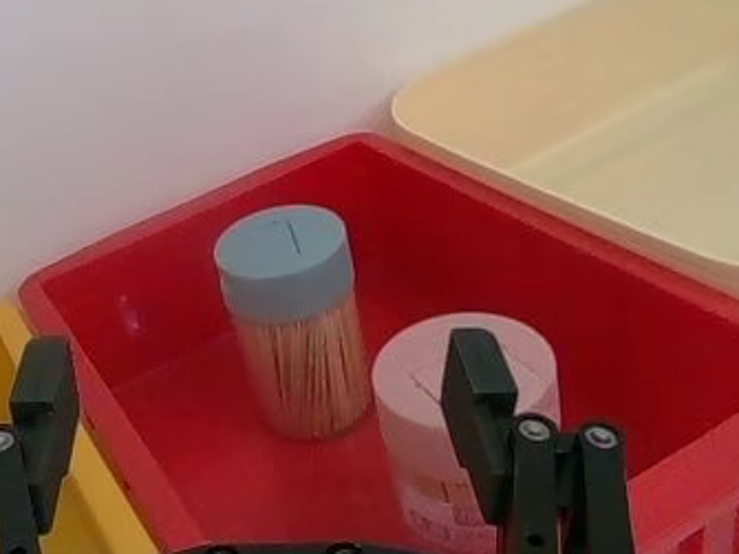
[request] The spot at pixel column 702, row 204 vs the spot at pixel column 285, row 413: is the first one nearer the camera?
[reply] No.
[request] How much more remote from the camera is the blue-lidded jar at column 287, row 323 than the spot at pixel column 656, row 528?
[reply] About 0.096 meters.
[request] Depth estimate for the spot at pixel column 431, row 38, please.
[reply] About 0.479 meters.
[request] please estimate depth for the spot at pixel column 647, row 329
[reply] About 0.312 meters.
[request] Tell me the distance from the viewpoint to the spot at pixel column 360, row 521.
[reply] About 0.319 meters.
[request] Please verify whether the lens is less than 0.3 meters from the spot at pixel column 504, row 126.
[reply] No.
